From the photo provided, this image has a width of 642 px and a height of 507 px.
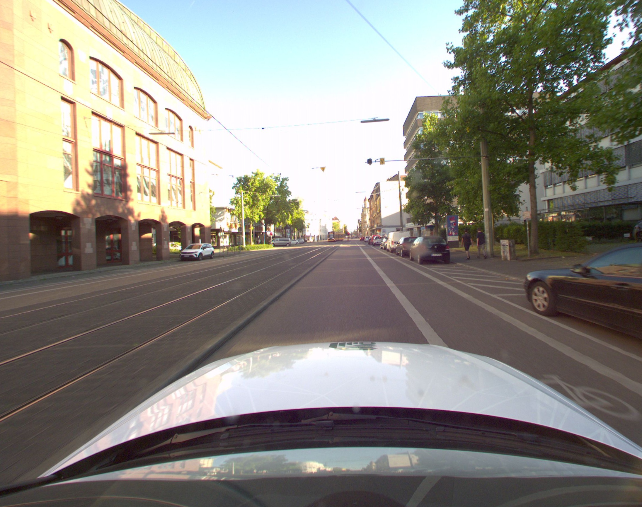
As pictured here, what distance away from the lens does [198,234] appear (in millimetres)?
37475

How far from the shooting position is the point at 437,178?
91.2 feet

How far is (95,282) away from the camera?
52.7 ft

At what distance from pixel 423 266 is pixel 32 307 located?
14119 millimetres

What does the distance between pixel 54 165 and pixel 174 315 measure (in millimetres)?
17208

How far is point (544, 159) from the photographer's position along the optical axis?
12394 mm

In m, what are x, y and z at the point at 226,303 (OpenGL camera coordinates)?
(-2.30, -1.21, -7.49)

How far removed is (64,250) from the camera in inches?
857

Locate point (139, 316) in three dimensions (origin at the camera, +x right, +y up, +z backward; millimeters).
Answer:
(-3907, -1335, -6758)

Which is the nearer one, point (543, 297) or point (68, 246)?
point (543, 297)

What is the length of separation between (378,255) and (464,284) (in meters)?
13.5

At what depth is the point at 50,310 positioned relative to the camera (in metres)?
8.17

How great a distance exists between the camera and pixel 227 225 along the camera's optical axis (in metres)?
57.0

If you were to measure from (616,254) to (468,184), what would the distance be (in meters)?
16.3

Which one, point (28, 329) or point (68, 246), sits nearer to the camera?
point (28, 329)

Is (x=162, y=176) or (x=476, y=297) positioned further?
(x=162, y=176)

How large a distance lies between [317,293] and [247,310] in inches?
94.4

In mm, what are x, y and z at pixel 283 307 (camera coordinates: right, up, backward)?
(-820, -1233, -6819)

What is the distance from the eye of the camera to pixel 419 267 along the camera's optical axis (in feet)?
44.4

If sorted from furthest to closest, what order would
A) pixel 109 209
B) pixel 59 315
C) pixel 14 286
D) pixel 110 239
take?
pixel 110 239
pixel 109 209
pixel 14 286
pixel 59 315

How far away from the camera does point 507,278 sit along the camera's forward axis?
920cm

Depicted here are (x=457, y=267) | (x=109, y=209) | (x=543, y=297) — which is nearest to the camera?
(x=543, y=297)

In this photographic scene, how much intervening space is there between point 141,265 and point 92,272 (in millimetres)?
5048
